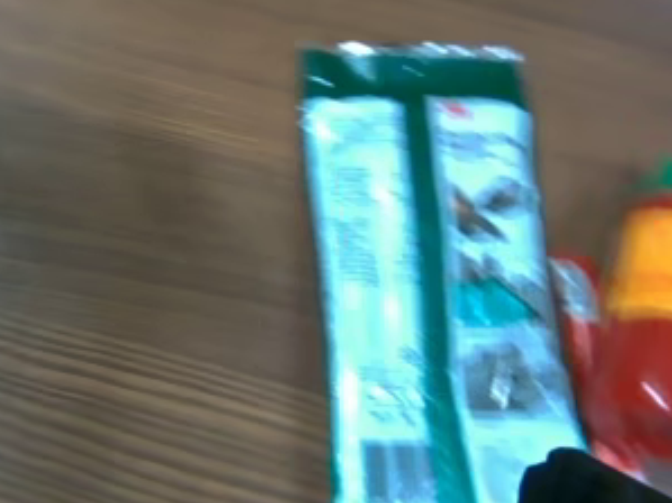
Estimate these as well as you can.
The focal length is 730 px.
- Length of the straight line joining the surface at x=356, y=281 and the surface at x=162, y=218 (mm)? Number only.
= 109
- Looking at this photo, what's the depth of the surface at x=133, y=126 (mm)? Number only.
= 404
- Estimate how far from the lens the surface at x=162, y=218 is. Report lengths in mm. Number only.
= 390
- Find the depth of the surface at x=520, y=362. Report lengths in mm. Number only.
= 405
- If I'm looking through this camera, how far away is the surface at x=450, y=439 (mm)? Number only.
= 377
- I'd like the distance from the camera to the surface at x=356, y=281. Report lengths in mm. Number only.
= 391
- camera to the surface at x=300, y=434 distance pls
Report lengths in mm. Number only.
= 375
